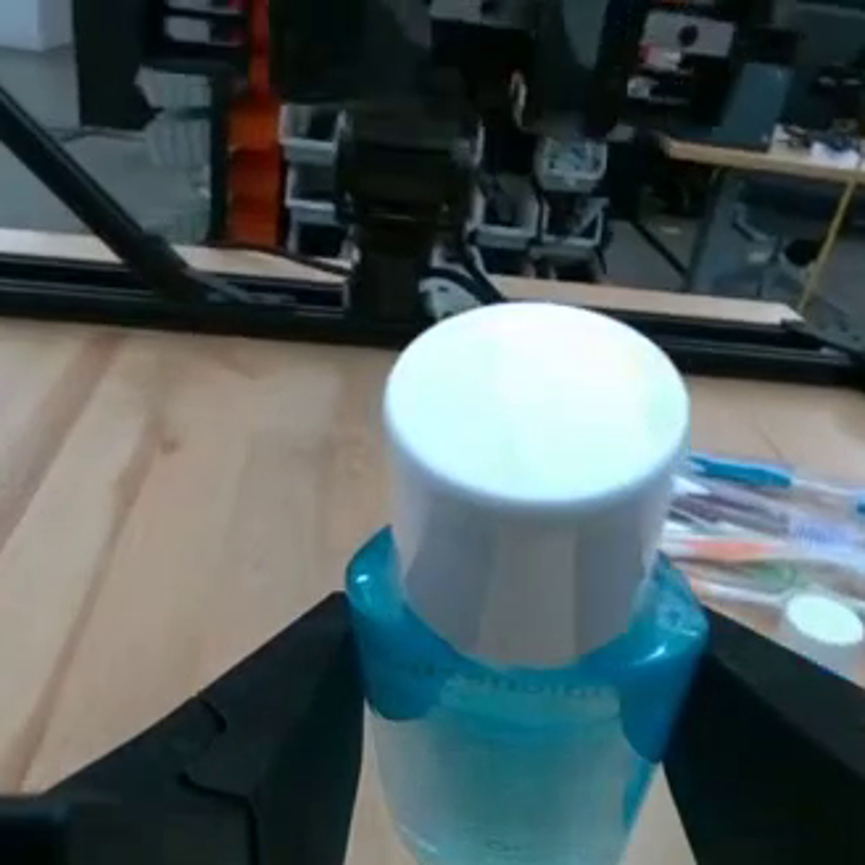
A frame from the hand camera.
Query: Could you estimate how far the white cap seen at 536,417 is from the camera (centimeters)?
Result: 6.9 centimetres
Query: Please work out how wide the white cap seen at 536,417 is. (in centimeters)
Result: 2.3 centimetres
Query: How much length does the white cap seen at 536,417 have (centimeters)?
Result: 3.3 centimetres
